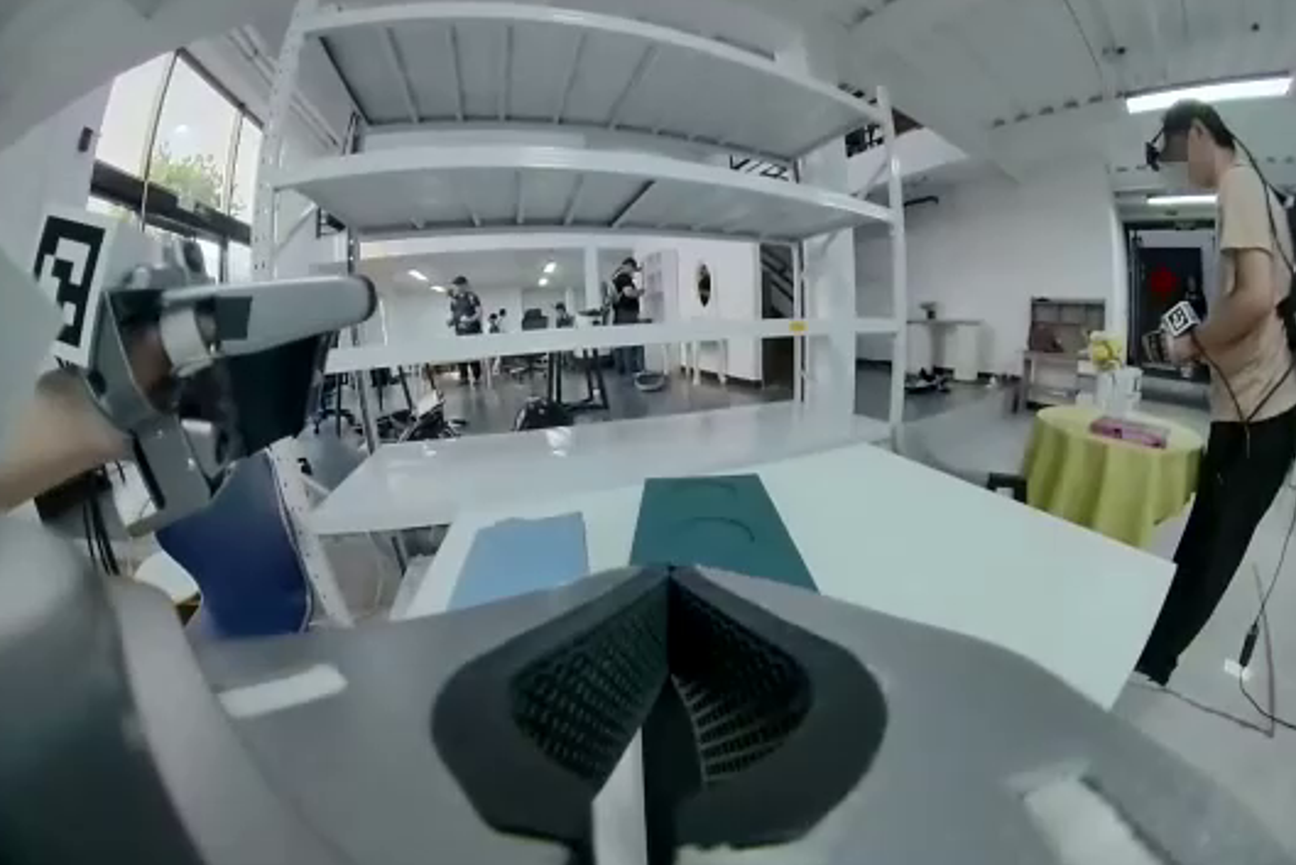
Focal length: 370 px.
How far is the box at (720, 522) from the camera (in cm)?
38.5
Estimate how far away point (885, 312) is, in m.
4.73
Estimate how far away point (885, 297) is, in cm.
469.2
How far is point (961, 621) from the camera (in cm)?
26.3
